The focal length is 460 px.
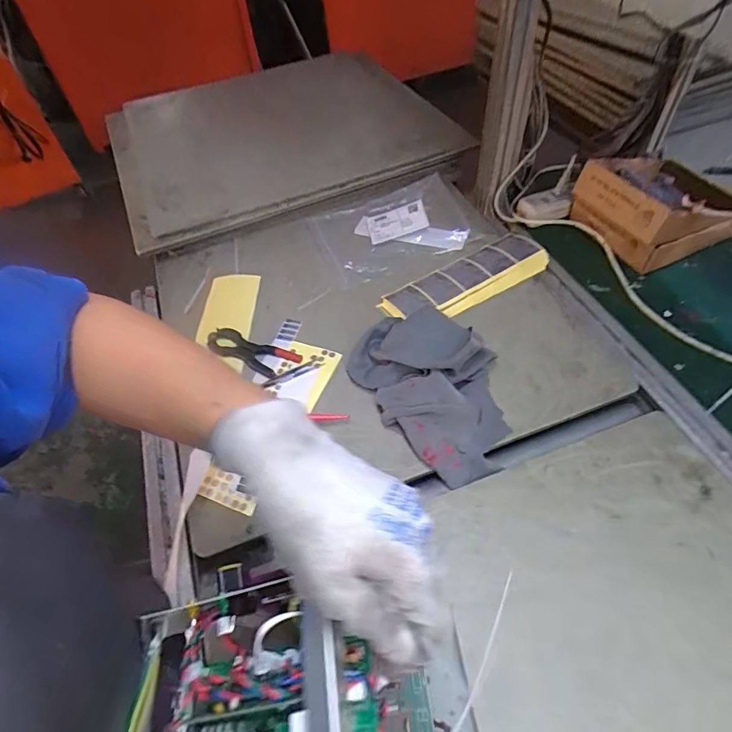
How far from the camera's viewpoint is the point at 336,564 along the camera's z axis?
20.6 cm

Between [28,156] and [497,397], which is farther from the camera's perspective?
[28,156]

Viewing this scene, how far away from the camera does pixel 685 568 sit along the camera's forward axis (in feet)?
1.572

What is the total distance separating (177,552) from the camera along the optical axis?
51.1 centimetres

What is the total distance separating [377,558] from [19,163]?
2.517m

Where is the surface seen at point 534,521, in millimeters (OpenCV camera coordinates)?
(190, 175, 518)

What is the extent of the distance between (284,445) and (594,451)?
472 mm

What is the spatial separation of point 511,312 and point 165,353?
554 mm

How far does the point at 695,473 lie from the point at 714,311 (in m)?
0.297

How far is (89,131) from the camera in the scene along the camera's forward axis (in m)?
2.260

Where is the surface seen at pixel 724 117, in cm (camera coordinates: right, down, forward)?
(94.7, -65.5, 121.2)

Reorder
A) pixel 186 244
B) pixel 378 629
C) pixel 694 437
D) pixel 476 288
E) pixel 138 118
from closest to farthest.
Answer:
pixel 378 629 < pixel 694 437 < pixel 476 288 < pixel 186 244 < pixel 138 118

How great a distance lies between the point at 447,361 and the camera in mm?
587

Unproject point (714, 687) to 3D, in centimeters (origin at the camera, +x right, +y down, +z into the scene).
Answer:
(31.3, 28.9, 41.3)

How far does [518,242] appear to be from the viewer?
796 mm

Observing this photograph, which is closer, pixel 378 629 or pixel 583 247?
pixel 378 629

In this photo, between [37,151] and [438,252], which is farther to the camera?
[37,151]

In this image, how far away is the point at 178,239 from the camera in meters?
0.823

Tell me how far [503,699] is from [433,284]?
1.785 feet

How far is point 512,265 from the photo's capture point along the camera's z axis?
0.752 metres

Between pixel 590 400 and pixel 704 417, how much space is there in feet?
0.455

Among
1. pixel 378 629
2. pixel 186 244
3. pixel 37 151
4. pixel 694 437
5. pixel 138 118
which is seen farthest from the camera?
pixel 37 151

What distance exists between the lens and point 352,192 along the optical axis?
0.905m
